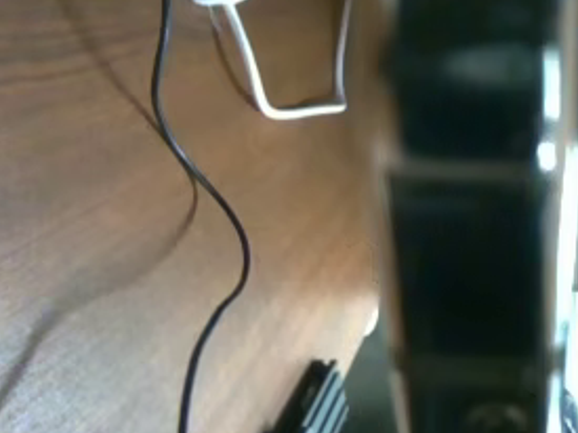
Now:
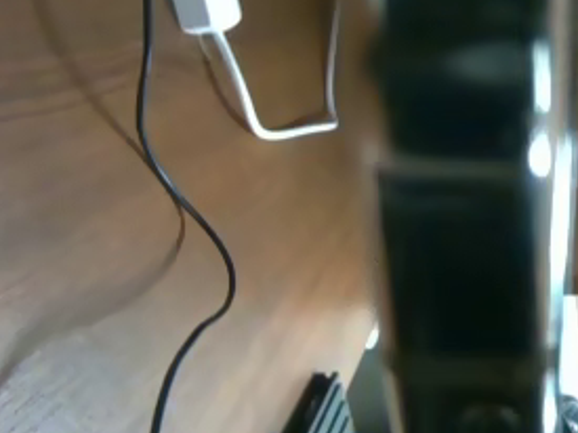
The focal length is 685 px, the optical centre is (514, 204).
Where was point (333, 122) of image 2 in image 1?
[341, 105]
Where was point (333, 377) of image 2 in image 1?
[331, 364]
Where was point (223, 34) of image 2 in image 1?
[234, 7]
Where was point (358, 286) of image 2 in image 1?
[361, 275]
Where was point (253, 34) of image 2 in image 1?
[264, 8]
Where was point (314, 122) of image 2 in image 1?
[322, 104]
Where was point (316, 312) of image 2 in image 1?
[316, 297]
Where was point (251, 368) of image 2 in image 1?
[248, 353]
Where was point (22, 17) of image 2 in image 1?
out of view
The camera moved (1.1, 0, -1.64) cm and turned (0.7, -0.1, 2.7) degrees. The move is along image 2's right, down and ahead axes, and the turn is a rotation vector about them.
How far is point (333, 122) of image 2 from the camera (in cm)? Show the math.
Match in image 1: (341, 105)
Lens distortion: small
Without the rotation = (341, 105) rotated by (-0.7, 0.1, -2.7) degrees = (338, 122)
Shift in x = 338 - 333 = 5 px, too small to triangulate
Depth by eye ≈ 78.2 cm
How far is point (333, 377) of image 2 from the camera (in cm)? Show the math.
Match in image 1: (331, 364)
Lens distortion: small
Without the rotation = (331, 364) rotated by (-0.7, 0.1, -2.7) degrees = (340, 381)
Shift in x = 340 - 333 = 7 px, too small to triangulate
Depth by eye ≈ 68.7 cm
